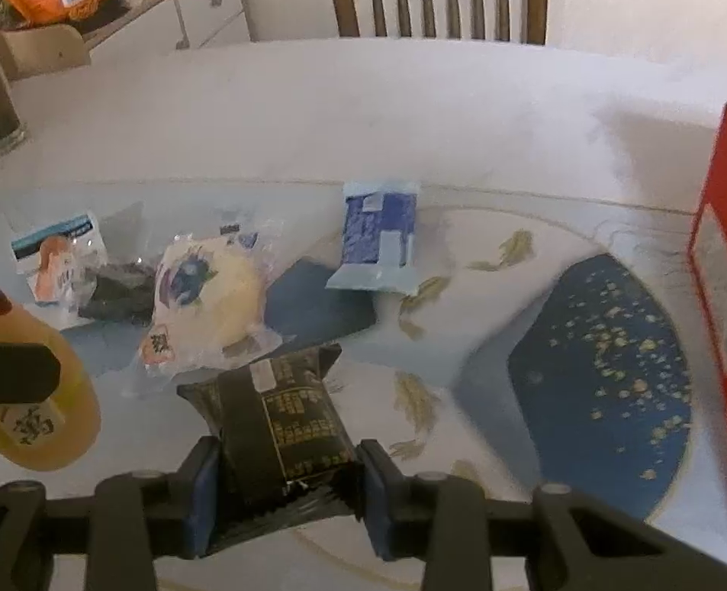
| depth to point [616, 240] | 344 mm. |
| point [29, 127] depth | 580 mm. |
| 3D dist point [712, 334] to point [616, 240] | 92 mm. |
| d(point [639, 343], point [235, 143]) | 357 mm. |
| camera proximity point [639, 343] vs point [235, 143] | Point [639, 343]. |
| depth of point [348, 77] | 548 mm. |
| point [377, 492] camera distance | 109 mm. |
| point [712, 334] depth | 280 mm. |
